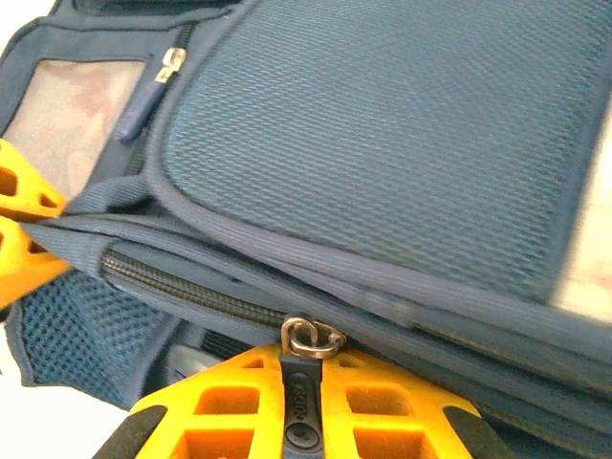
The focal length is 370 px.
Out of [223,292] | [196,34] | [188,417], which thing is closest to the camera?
[188,417]

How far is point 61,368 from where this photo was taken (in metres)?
0.125

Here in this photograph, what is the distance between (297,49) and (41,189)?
0.096 m

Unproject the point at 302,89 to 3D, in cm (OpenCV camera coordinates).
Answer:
(-0.1, -3.7, 9.8)

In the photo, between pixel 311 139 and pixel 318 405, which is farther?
pixel 311 139

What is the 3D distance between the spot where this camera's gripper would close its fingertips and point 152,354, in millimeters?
49

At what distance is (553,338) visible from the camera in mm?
62

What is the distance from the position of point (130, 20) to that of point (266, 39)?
129mm

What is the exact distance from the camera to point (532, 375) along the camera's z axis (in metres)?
0.068

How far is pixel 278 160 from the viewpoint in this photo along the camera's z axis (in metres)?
0.088

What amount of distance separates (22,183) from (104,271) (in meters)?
0.054

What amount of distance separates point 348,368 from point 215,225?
4.2cm

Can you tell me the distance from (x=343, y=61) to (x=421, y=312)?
0.229ft

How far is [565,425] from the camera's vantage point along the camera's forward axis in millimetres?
69

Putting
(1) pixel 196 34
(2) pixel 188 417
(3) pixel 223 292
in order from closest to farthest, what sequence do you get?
(2) pixel 188 417 < (3) pixel 223 292 < (1) pixel 196 34

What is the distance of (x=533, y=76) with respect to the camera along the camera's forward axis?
90 millimetres

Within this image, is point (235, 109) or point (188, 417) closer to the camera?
point (188, 417)

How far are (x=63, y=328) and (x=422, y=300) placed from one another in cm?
11.9

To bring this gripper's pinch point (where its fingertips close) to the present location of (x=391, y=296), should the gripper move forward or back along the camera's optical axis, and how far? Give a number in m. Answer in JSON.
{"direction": "back", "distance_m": 0.022}

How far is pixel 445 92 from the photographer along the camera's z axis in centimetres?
9.1

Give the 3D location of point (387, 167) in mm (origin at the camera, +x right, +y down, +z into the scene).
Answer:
(18, -13, 83)

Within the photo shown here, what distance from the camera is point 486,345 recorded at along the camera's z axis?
0.067 metres

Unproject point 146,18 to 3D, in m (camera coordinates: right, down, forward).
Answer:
(-0.083, -0.108, 0.190)

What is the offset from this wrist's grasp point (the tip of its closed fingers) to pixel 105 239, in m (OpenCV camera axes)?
(-0.054, -0.033, 0.004)

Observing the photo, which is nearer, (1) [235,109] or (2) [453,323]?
(2) [453,323]

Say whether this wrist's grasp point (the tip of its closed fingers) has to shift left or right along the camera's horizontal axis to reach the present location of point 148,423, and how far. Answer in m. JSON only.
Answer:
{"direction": "left", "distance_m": 0.026}

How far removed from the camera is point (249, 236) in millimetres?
79
